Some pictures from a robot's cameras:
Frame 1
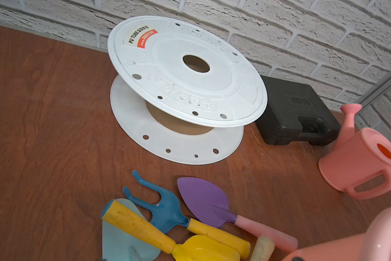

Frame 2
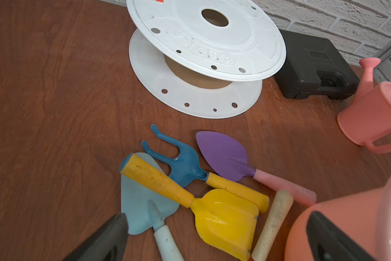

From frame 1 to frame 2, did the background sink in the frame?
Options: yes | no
no
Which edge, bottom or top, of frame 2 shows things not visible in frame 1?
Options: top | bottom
bottom
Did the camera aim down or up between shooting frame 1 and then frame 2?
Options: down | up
down
